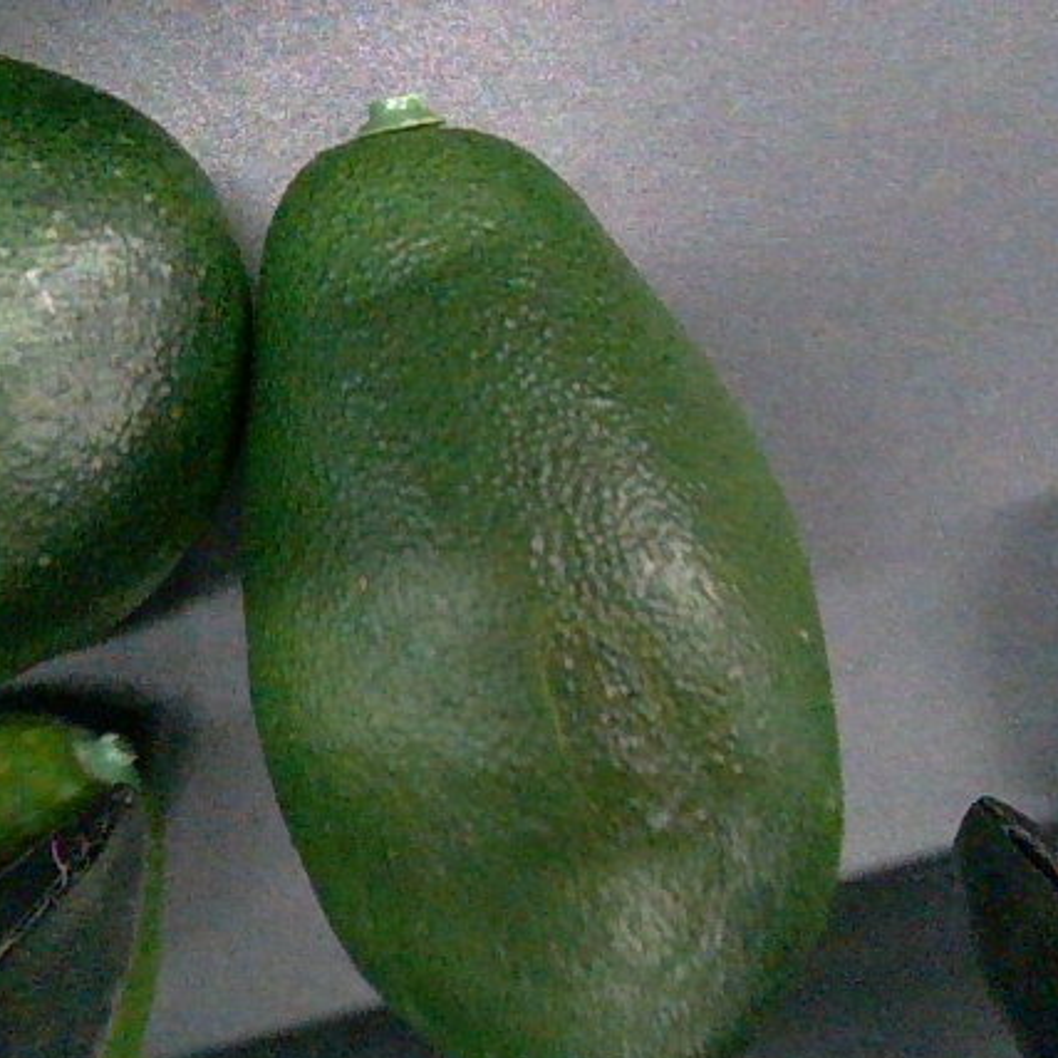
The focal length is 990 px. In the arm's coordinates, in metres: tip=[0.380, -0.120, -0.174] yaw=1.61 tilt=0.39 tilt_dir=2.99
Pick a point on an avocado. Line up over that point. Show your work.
Avocado: at (543, 623)
Going straight down, the gripper lands at: (546, 827)
Gap right in the image ≈ -0.004 m
Gap up in the image ≈ 0.025 m
Image right, in the arm's axes = (cos(yaw), sin(yaw)) = (cos(1.61), sin(1.61)) = (-0.039, 0.999)
Image up, in the arm's axes = (-sin(yaw), cos(yaw)) = (-0.999, -0.039)
Move = gap right × image right + gap up × image up = -0.004 × (-0.039, 0.999) + 0.025 × (-0.999, -0.039) = (-0.025, -0.005) m
Goal = tip + move = (0.380, -0.120) + (-0.025, -0.005) = (0.355, -0.125) m
Length of the move = √((-0.025)² + (-0.005)²) = 0.025 m
Lined up to begin with (within 0.02 m)? 0.025 ≥ 0.02, so no
